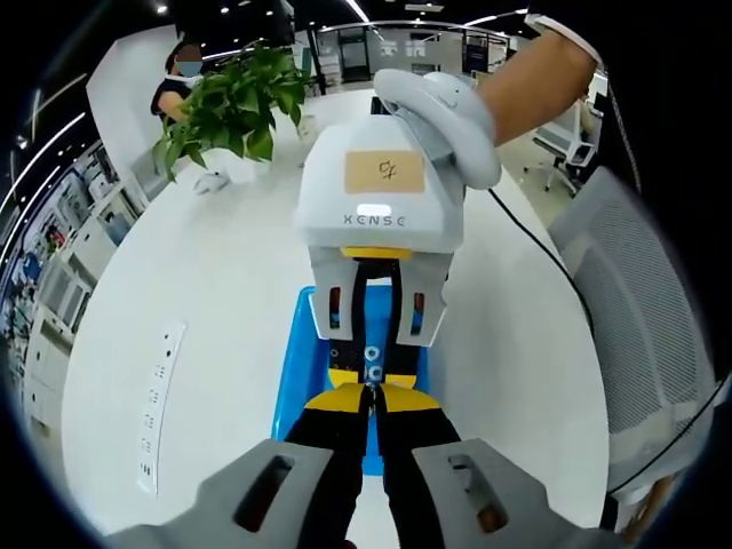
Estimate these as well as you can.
Q: Tell me if the point at 241,279 is nearer to the camera than 60 cm. Reply YES or NO.
A: YES.
Q: Between the point at 452,378 and the point at 287,80, which is at greater depth?
A: The point at 287,80.
Q: how far is it the point at 255,358 to the point at 334,379
A: 14.7 cm.
Q: Based on this photo, what's the distance between the point at 241,279 and the point at 514,456?
A: 41.0 cm.
